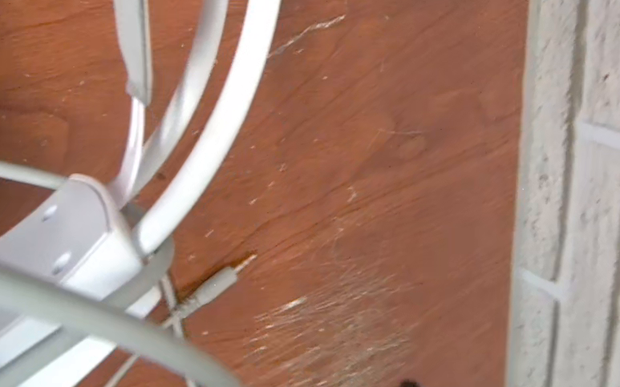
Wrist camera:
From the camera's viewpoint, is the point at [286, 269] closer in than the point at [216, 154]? no
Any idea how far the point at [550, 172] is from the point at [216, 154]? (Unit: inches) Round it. around 15 inches
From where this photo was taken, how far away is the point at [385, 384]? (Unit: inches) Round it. around 16 inches
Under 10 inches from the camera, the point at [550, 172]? no
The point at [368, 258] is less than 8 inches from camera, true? no
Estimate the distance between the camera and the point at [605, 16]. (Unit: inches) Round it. around 14 inches
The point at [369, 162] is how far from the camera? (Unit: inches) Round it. around 13 inches
